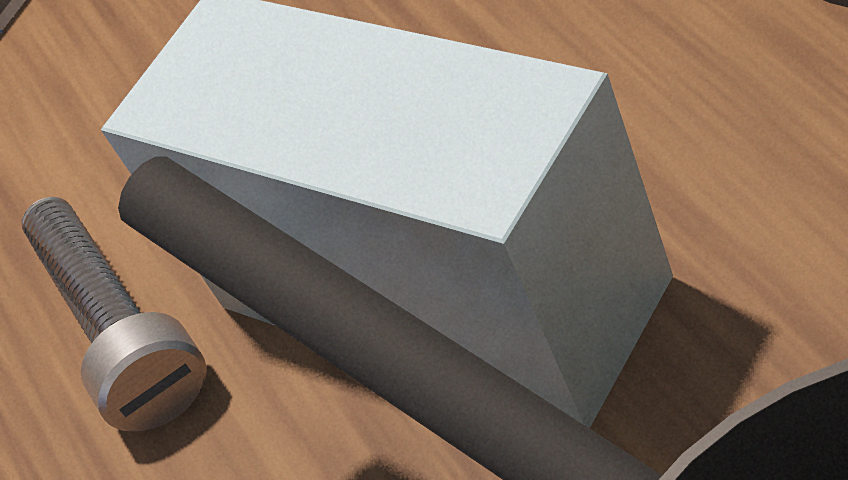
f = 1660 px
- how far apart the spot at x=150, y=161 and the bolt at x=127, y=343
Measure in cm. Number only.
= 10.0
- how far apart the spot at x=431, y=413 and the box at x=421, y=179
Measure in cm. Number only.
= 7.8
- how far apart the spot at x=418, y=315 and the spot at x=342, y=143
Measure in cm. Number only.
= 6.1
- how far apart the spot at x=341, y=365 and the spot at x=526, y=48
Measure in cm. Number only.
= 22.8
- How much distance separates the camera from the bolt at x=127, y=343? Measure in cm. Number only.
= 53.3
